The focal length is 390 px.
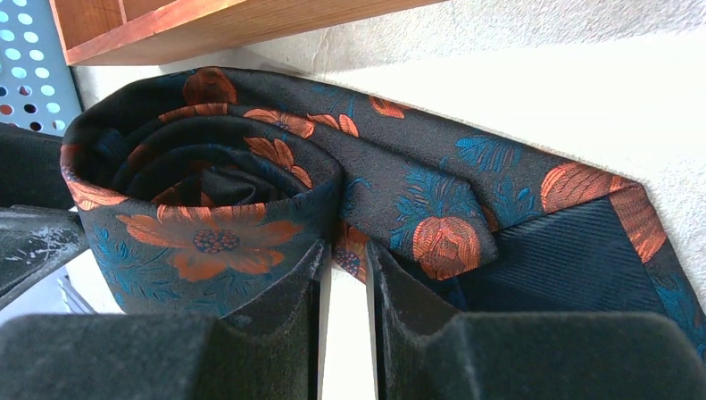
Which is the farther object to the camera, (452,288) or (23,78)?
(23,78)

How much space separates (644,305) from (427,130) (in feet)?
0.238

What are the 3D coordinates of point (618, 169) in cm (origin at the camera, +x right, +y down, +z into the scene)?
(6.5, -0.8, 9.4)

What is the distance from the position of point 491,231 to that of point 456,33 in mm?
58

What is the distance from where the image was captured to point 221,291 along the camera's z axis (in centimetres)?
13.5

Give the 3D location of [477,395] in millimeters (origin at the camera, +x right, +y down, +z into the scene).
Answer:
(11, 17, 33)

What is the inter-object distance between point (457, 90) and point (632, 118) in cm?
4.5

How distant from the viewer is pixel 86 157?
5.50 inches

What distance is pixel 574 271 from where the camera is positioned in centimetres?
10.0

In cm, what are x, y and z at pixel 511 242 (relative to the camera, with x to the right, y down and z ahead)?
(4.4, 1.2, 10.8)

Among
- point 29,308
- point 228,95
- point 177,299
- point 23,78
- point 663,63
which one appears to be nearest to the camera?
point 663,63

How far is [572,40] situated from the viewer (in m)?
0.094

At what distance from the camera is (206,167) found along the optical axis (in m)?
0.167

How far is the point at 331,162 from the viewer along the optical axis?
0.141 meters

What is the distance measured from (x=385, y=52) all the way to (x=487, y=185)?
5.7 centimetres

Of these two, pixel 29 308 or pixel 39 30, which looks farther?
pixel 29 308

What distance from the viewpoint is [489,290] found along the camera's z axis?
11.6 centimetres

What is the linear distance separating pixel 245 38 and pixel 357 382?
0.529 feet

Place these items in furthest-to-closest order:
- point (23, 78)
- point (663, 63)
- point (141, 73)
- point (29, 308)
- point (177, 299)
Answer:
point (29, 308) > point (23, 78) > point (141, 73) > point (177, 299) > point (663, 63)

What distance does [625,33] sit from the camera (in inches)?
3.44

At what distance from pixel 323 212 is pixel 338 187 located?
0.011 m

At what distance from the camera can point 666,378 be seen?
1.19 inches

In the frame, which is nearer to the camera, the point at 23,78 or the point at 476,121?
the point at 476,121
